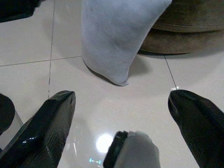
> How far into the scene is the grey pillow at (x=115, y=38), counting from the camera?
40.6 centimetres
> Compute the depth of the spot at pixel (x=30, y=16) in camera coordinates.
86.3 centimetres
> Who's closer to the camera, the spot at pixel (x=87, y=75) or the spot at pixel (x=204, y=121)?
The spot at pixel (x=204, y=121)
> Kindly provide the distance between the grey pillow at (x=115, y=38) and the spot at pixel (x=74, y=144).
41.4 centimetres
